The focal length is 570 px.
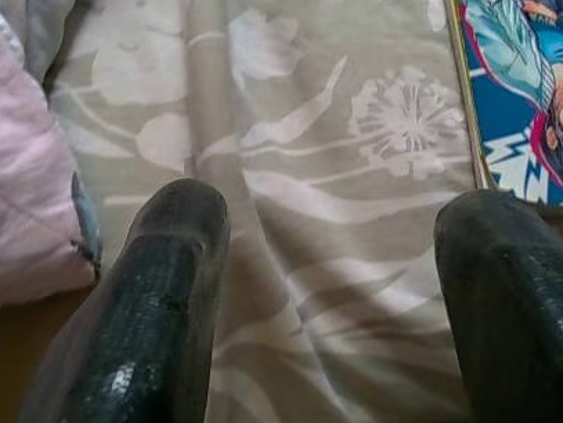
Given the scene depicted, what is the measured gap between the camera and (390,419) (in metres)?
0.259

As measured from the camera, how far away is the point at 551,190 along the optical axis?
0.248 m

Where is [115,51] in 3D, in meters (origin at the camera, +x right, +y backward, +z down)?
(-0.080, -0.268, -0.077)

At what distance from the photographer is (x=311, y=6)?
288mm

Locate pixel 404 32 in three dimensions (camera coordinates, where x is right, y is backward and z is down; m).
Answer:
(0.064, -0.284, -0.093)

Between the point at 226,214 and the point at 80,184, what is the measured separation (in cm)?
14.6

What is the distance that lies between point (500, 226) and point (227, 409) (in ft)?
0.618

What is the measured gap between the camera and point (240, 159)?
0.826 ft

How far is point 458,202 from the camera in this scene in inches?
4.00

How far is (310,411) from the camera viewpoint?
0.252 metres

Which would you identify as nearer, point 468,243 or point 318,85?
point 468,243

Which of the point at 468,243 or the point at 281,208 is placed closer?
the point at 468,243

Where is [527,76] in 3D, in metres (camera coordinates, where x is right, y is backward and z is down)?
(0.121, -0.267, -0.066)

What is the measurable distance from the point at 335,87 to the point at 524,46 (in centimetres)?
9.8

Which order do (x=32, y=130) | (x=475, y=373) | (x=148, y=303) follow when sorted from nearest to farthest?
(x=148, y=303), (x=475, y=373), (x=32, y=130)

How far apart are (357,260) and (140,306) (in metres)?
0.191

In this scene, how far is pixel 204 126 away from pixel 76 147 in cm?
5.8

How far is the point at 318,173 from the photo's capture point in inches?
10.21

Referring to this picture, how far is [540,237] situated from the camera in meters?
0.078

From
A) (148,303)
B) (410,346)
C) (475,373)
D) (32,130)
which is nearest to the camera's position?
(148,303)

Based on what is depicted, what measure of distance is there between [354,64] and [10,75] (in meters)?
0.157

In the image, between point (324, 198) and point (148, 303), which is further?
point (324, 198)

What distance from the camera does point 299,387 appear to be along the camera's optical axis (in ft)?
0.808
